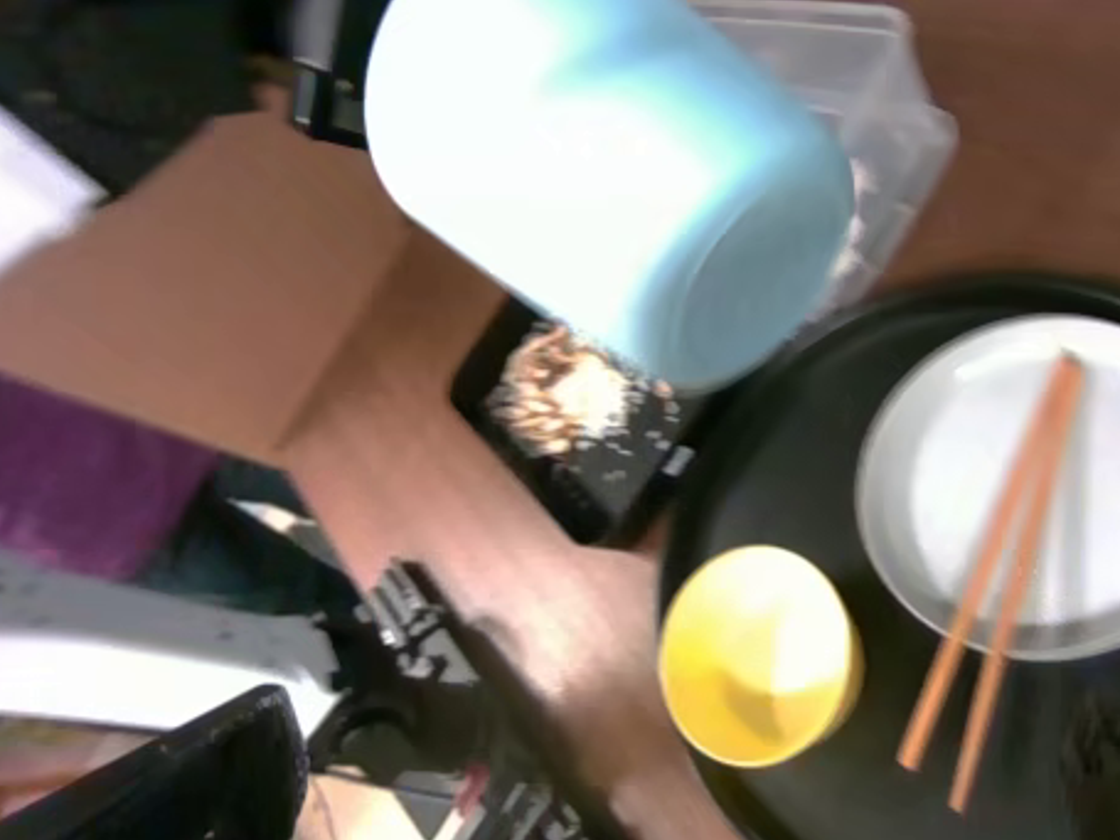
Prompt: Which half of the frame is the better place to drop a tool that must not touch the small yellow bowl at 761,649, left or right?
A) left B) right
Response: A) left

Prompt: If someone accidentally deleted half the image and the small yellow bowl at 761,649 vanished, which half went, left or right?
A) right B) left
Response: A) right

